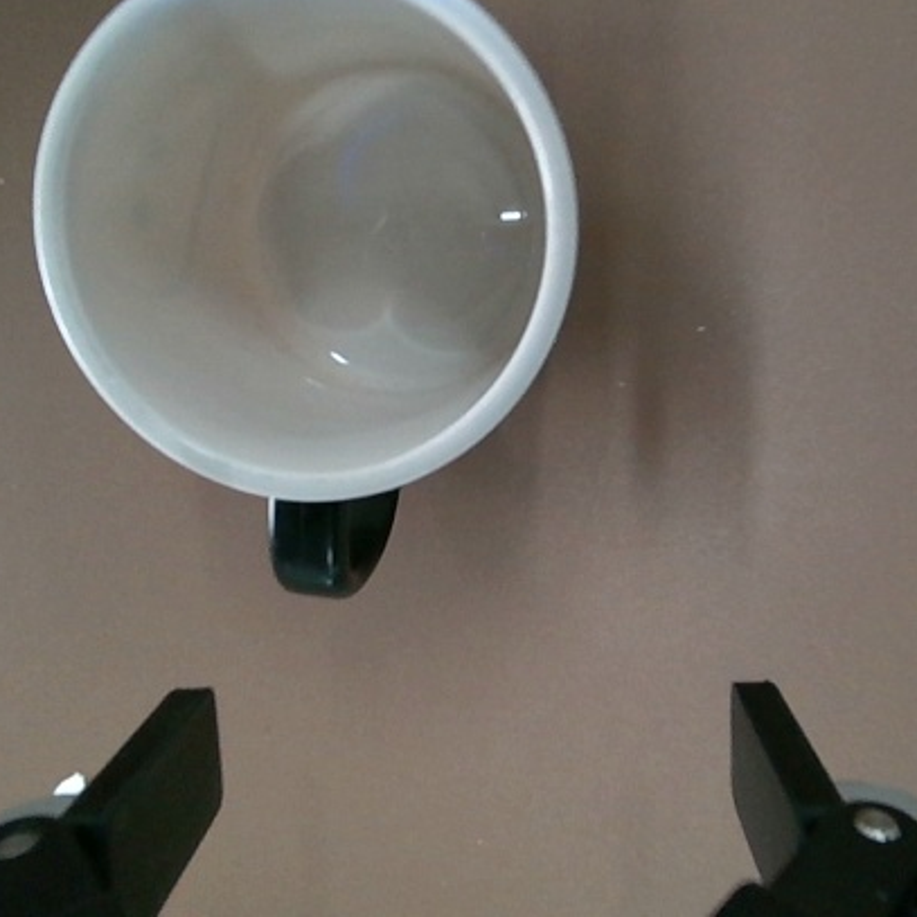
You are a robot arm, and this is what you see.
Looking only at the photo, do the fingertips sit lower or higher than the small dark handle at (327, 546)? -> The fingertips are lower in the photo.
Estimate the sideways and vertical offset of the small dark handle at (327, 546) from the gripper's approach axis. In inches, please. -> It's 1.3 inches left and 0.9 inches up.
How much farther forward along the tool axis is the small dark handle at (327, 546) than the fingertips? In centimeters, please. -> 1.9 centimeters more.
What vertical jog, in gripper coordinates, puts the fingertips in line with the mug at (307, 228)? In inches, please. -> It's 3.6 inches up in the gripper's frame.
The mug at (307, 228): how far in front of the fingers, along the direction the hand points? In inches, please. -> It's 3.1 inches.
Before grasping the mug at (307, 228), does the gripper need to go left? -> yep
